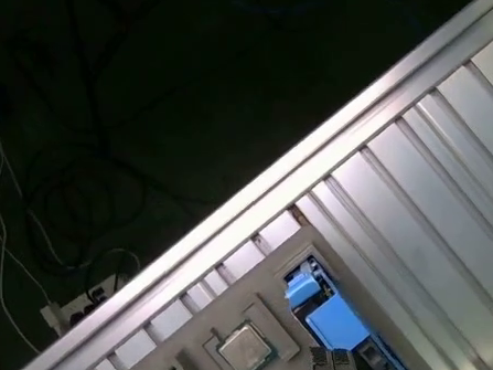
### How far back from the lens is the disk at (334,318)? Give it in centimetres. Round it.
21 cm

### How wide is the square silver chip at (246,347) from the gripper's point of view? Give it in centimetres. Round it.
3 cm

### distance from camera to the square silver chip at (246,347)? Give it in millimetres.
349 mm

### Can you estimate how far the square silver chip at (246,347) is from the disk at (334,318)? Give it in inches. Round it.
6 in

